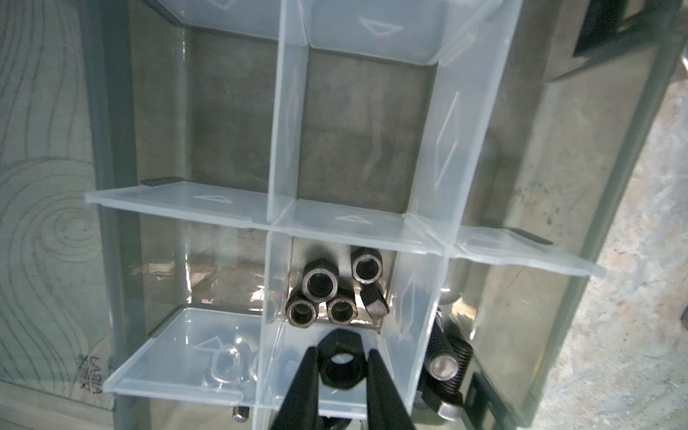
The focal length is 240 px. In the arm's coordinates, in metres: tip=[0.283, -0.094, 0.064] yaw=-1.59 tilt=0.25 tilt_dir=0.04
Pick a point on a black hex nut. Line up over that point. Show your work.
Black hex nut: at (340, 372)
Going straight down, the gripper lands at: (337, 359)
Offset right in the image ≈ 0.002 m
Offset up in the image ≈ -0.003 m
Image right, in the arm's axes = (cos(yaw), sin(yaw)) = (cos(-1.59), sin(-1.59)) = (-0.019, -1.000)
Image up, in the arm's axes = (-sin(yaw), cos(yaw)) = (1.000, -0.019)
Move = offset right × image right + offset up × image up = 0.002 × (-0.019, -1.000) + (-0.003) × (1.000, -0.019) = (-0.003, -0.002) m
Target = tip + move = (0.283, -0.094) + (-0.003, -0.002) = (0.280, -0.096) m
Distance to move = √((-0.003)² + (-0.002)²) = 0.004 m
Lined up to begin with (within 0.02 m)? 0.004 < 0.02, so yes
